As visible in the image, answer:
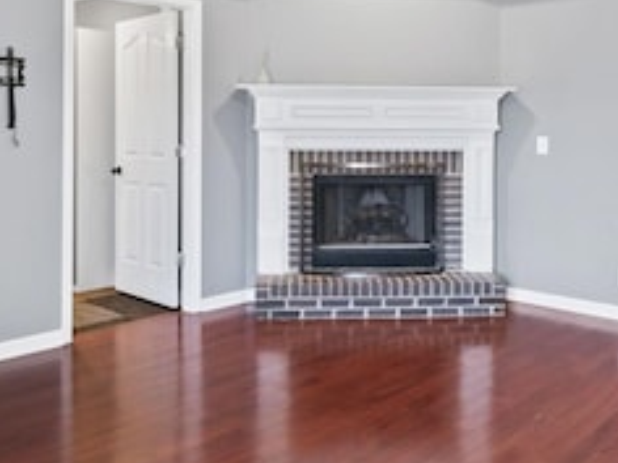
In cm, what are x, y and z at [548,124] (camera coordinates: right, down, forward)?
(172, -78, 506)

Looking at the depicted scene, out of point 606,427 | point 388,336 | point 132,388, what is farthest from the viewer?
point 388,336

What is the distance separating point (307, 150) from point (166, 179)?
101 cm

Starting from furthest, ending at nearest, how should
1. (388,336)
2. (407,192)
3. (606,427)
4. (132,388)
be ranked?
(407,192) → (388,336) → (132,388) → (606,427)

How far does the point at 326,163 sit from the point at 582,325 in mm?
2046

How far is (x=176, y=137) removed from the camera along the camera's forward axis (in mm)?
5119

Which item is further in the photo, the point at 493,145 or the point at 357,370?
the point at 493,145

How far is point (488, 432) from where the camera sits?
10.6 ft

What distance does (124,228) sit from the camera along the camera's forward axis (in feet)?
18.8

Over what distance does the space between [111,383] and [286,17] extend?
273 cm

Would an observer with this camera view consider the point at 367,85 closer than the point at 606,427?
No

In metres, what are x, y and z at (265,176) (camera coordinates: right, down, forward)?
(-0.29, -0.42, 5.22)

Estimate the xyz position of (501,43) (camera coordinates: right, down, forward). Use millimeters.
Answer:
(1457, -1426, 5252)

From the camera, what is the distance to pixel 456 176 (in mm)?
5317

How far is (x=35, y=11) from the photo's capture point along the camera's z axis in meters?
4.13

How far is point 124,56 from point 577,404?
3960 millimetres

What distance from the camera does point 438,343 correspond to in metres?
4.47

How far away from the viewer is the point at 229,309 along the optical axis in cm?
529

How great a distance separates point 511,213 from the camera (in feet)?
17.5

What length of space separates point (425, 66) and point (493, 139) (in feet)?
2.43

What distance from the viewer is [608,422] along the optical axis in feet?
10.8

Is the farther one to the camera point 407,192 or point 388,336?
point 407,192

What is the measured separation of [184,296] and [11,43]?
2038 mm
